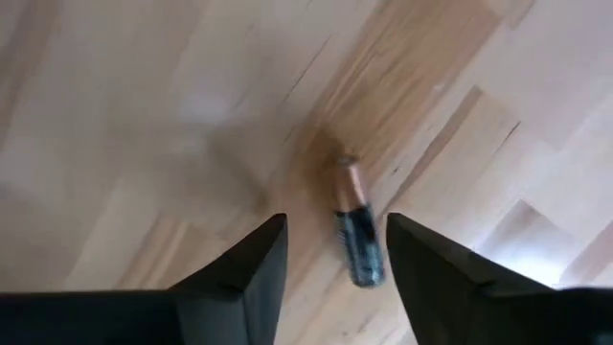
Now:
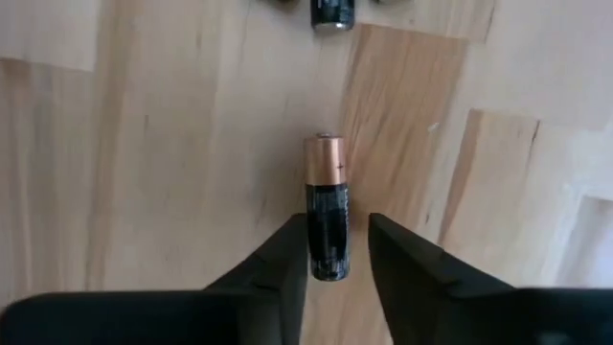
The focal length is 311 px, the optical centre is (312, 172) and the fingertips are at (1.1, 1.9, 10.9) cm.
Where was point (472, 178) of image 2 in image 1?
[447, 149]
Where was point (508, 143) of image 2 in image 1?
[489, 129]
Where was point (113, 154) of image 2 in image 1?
out of view
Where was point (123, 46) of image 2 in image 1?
out of view
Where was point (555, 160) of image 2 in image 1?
[515, 161]
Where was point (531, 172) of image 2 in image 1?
[493, 164]
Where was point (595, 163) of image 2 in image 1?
[540, 176]
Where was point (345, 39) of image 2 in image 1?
out of view
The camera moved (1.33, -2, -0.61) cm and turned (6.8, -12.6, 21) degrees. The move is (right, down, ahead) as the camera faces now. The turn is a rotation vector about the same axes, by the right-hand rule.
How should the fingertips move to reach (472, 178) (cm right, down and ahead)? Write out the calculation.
In image 1: (447, 149)
Lens distortion: small
With the camera's turn undone = (447, 149) rotated by (-6.8, 12.6, -21) degrees = (521, 119)
Disparity in y = 119 - 178 = -59 px
Pixels from centre = 119 - 172 = -53 px
Depth = (focal length · move down - pixels from centre · move ahead) / disparity = (311 · (-2) - (-53) · (-0.61)) / (-59) = (-622 - 32.33) / (-59) = -654.33 / (-59) = 11.1 cm
Right of the camera = (x - centre x) · depth / focal length = (472 - 312) · 11.1 / 311 = 5.7 cm
Down from the camera = (y - centre y) · depth / focal length = (178 - 172) · 11.1 / 311 = 0.2 cm
Offset = (right, down, depth) - fingertips = (5.7, 0.2, 11.1) - (1.1, 1.9, 10.9) = (4.6, -1.7, 0.2) cm
Between the fingers? maybe
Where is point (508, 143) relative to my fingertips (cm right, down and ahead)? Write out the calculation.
In image 1: (489, 129)
Lens distortion: small
With the camera's turn undone = (489, 129) rotated by (-6.8, 12.6, -21) degrees = (561, 80)
Disparity in y = 80 - 143 = -63 px
Pixels from centre = 80 - 172 = -92 px
Depth = (focal length · move down - pixels from centre · move ahead) / disparity = (311 · (-2) - (-92) · (-0.61)) / (-63) = (-622 - 56.12) / (-63) = -678.12 / (-63) = 10.8 cm
Right of the camera = (x - centre x) · depth / focal length = (508 - 312) · 10.8 / 311 = 6.8 cm
Down from the camera = (y - centre y) · depth / focal length = (143 - 172) · 10.8 / 311 = -1.0 cm
Offset = (right, down, depth) - fingertips = (6.8, -1.0, 10.8) - (1.1, 1.9, 10.9) = (5.7, -2.9, -0.1) cm
Between the fingers? no
